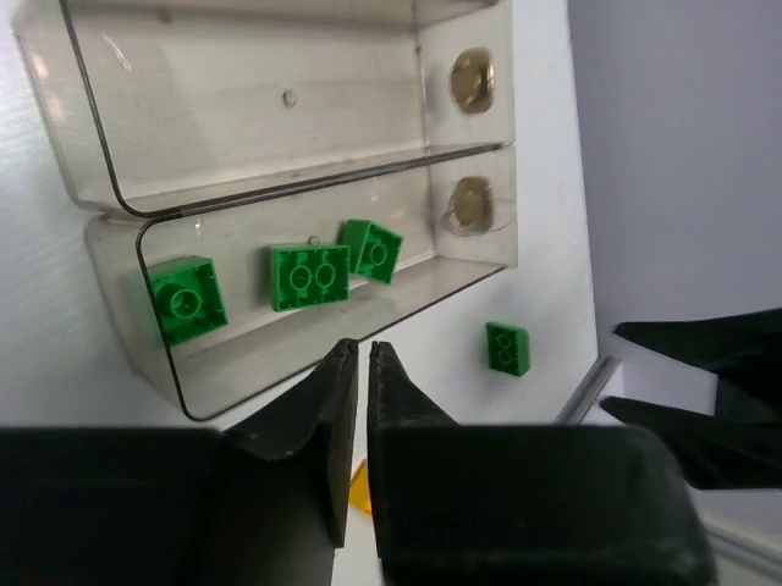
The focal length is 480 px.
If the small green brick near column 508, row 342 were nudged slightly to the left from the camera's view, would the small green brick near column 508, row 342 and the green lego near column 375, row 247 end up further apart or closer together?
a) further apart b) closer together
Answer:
b
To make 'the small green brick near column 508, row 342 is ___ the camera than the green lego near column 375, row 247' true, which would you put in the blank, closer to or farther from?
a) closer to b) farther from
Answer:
b
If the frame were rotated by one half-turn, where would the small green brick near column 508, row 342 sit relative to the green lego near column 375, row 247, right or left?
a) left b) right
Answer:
a
